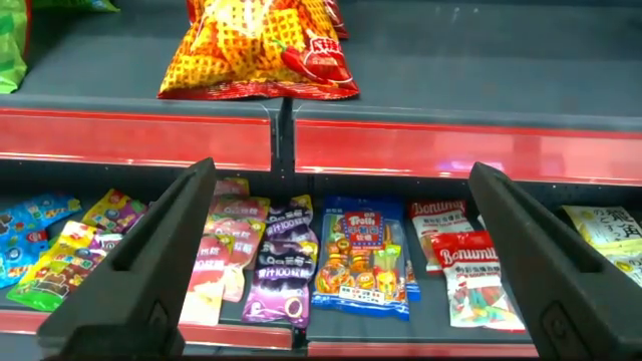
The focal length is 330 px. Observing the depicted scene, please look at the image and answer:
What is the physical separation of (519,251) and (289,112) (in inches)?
7.41

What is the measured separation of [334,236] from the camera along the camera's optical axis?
0.595m

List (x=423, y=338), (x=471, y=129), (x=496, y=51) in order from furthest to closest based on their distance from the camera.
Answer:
(x=423, y=338)
(x=496, y=51)
(x=471, y=129)

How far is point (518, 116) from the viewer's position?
23.9 cm

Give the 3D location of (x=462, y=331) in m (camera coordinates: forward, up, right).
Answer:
(0.499, -0.225, 0.219)

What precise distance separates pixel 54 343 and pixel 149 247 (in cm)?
2.7

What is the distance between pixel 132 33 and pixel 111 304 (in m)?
0.343

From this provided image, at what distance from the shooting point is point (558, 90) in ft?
0.900

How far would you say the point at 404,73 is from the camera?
29.1cm

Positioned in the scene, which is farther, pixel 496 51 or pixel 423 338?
pixel 423 338

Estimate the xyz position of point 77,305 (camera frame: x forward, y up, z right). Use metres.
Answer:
(0.067, -0.025, -0.050)

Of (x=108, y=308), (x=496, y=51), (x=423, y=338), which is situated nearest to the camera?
(x=108, y=308)

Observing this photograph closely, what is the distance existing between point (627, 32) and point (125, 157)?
531mm

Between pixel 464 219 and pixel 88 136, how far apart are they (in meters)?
0.593

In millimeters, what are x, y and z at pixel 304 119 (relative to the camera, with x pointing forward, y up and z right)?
(235, 46, -11)

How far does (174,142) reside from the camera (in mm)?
243

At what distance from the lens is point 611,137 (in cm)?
24.2

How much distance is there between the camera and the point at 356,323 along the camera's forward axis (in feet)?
1.643

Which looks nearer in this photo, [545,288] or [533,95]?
[545,288]

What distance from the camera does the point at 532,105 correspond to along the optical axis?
256 millimetres

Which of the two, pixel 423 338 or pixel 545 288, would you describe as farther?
pixel 423 338

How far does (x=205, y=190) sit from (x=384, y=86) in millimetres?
203

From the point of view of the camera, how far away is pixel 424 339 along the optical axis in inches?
19.20
